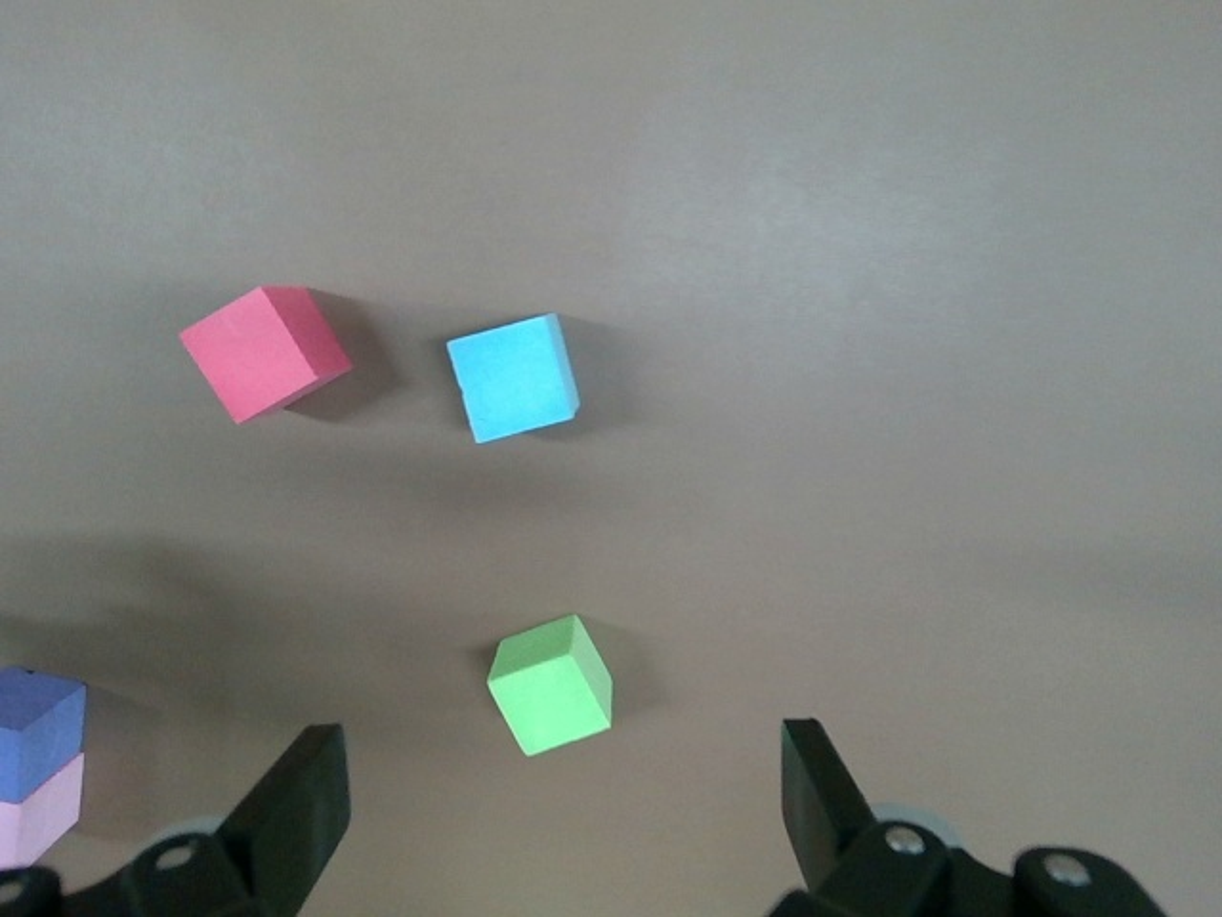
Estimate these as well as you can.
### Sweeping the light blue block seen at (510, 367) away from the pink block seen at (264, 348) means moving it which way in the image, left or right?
right

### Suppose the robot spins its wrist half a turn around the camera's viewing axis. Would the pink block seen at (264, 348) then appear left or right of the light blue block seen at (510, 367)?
right

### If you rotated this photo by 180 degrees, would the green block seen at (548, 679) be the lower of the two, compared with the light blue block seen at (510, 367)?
no

